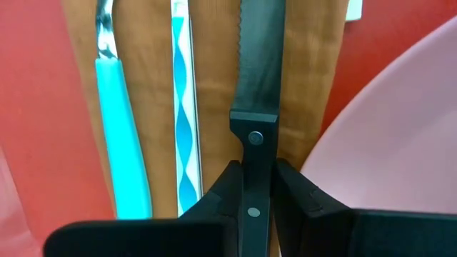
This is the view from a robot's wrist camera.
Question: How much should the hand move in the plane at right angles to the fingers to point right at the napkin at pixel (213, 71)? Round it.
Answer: 2 centimeters to the left, 4 centimeters up

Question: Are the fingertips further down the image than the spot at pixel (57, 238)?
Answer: no

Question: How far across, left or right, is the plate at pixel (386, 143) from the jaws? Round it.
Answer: 5 centimeters to the right

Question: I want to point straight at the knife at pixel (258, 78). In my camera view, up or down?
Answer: up

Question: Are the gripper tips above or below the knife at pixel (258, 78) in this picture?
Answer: below

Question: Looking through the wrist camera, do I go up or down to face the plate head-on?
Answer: up

